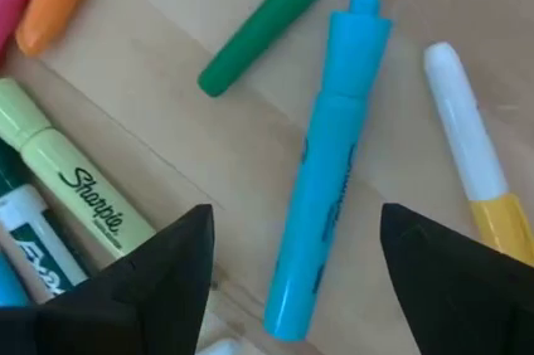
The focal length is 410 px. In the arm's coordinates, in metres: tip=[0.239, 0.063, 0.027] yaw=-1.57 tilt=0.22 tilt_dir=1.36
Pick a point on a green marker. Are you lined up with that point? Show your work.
Green marker: pixel (282, 20)
Spot straight below the gripper: (307, 180)
Error right in the picture ≈ -0.010 m
Error up in the picture ≈ 0.049 m
Picture right, in the arm's axes = (cos(yaw), sin(yaw)) = (cos(-1.57), sin(-1.57)) = (0.001, -1.000)
Picture up, in the arm's axes = (-sin(yaw), cos(yaw)) = (1.000, 0.001)
Move = error right × picture right + error up × picture up = -0.010 × (0.001, -1.000) + 0.049 × (1.000, 0.001) = (0.049, 0.010) m
Target = tip + move = (0.239, 0.063) + (0.049, 0.010) = (0.288, 0.073) m
Length of the move = √(0.049² + 0.010²) = 0.050 m
Lined up (within 0.02 m)? 0.050 ≥ 0.02, so no
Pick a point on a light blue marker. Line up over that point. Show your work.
Light blue marker: pixel (326, 170)
Spot straight below the gripper: (307, 180)
Error right in the picture ≈ 0.006 m
Error up in the picture ≈ 0.004 m
Picture right, in the arm's axes = (cos(yaw), sin(yaw)) = (cos(-1.57), sin(-1.57)) = (0.001, -1.000)
Picture up, in the arm's axes = (-sin(yaw), cos(yaw)) = (1.000, 0.001)
Move = error right × picture right + error up × picture up = 0.006 × (0.001, -1.000) + 0.004 × (1.000, 0.001) = (0.004, -0.006) m
Target = tip + move = (0.239, 0.063) + (0.004, -0.006) = (0.243, 0.057) m
Length of the move = √(0.004² + (-0.006)²) = 0.007 m
Lined up before the move (within 0.02 m)? 0.007 < 0.02, so yes
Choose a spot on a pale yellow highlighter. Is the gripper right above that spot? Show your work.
Pale yellow highlighter: pixel (61, 164)
Spot straight below the gripper: (307, 180)
Error right in the picture ≈ -0.090 m
Error up in the picture ≈ -0.001 m
Picture right, in the arm's axes = (cos(yaw), sin(yaw)) = (cos(-1.57), sin(-1.57)) = (0.001, -1.000)
Picture up, in the arm's axes = (-sin(yaw), cos(yaw)) = (1.000, 0.001)
Move = error right × picture right + error up × picture up = -0.090 × (0.001, -1.000) + (-0.001) × (1.000, 0.001) = (-0.001, 0.090) m
Target = tip + move = (0.239, 0.063) + (-0.001, 0.090) = (0.238, 0.153) m
Length of the move = √((-0.001)² + 0.090²) = 0.090 m
Lined up (within 0.02 m)? 0.090 ≥ 0.02, so no
